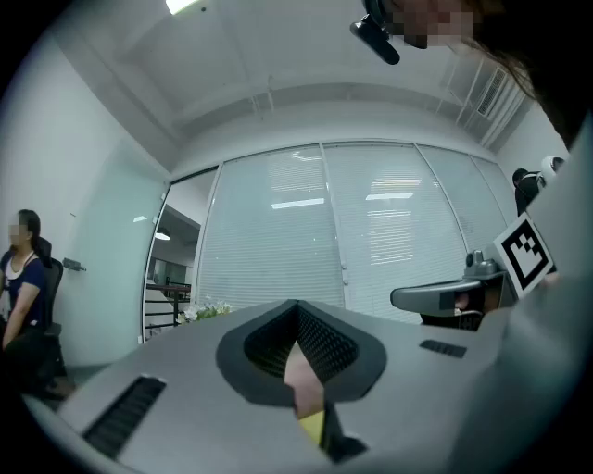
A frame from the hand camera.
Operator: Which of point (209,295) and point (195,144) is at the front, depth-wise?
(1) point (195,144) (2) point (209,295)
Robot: 2
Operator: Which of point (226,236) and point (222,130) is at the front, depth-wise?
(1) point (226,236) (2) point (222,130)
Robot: 1
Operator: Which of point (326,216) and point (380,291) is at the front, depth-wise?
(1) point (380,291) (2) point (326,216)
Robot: 1
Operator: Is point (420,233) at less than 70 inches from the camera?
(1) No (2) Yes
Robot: 2
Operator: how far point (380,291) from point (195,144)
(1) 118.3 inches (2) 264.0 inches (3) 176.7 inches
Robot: 1
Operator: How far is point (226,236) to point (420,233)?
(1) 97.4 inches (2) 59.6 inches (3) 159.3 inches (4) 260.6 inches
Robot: 2
